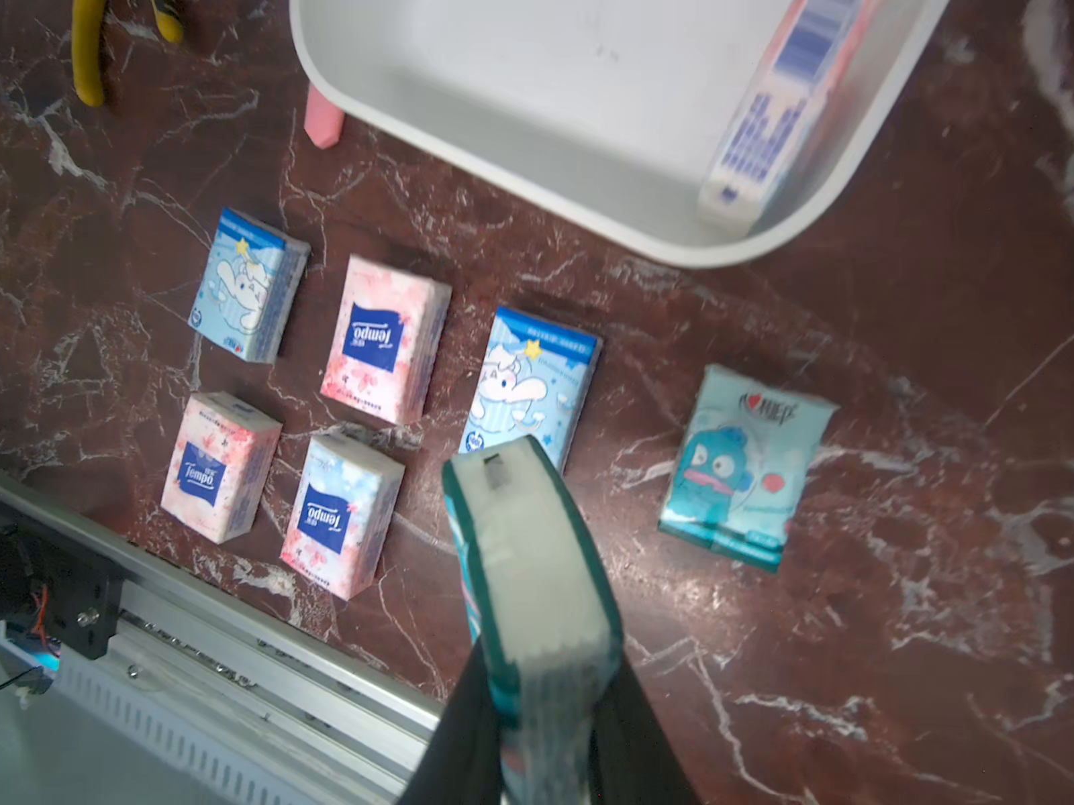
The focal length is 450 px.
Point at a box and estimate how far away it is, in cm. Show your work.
Pixel: (539, 361)
Opposite edges: (479, 378), (580, 409)
Apparent span = √((580 − 479)² + (409 − 378)²) = 106 px
Physical span ≈ 5.3 cm
Distance = focal length × physical span ÷ apparent span = 450 × 5.3 ÷ 106 = 22.5 cm
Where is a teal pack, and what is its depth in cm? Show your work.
Pixel: (754, 434)
Opposite edges: (713, 550), (771, 388)
Apparent span = √((771 − 713)² + (550 − 388)²) = 172 px
Physical span ≈ 7.1 cm
Distance = focal length × physical span ÷ apparent span = 450 × 7.1 ÷ 172 = 18.6 cm
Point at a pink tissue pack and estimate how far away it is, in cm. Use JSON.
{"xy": [226, 443], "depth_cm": 27.5}
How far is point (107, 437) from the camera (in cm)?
34.5
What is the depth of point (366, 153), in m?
0.270
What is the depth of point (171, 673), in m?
0.329
